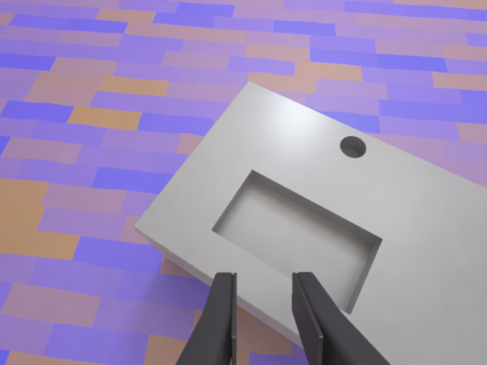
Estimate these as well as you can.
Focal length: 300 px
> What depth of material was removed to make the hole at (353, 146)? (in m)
0.013
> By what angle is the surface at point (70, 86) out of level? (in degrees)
0
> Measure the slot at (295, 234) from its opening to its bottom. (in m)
0.013
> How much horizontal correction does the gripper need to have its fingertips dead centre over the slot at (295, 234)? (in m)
0.038
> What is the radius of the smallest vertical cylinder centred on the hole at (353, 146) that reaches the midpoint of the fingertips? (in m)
0.105
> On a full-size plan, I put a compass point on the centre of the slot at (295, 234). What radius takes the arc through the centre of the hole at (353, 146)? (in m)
0.067
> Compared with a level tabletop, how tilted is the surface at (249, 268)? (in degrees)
0
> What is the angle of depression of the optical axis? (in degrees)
64
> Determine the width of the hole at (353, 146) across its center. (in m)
0.016
